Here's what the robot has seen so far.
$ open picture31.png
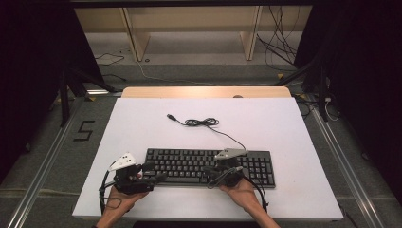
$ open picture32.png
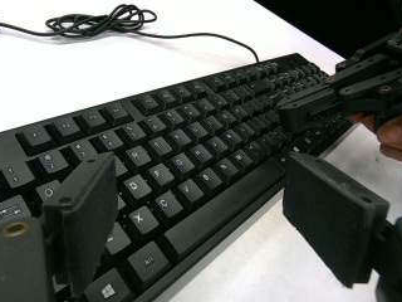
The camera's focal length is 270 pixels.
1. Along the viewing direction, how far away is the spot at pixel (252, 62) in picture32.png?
around 0.381 meters
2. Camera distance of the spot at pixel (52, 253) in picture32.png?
around 0.060 meters
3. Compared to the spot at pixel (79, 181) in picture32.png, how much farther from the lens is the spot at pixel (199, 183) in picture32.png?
around 0.109 meters
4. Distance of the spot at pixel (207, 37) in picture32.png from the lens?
around 0.389 meters
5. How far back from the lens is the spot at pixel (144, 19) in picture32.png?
around 0.335 meters
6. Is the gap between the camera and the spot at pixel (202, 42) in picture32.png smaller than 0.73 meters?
yes
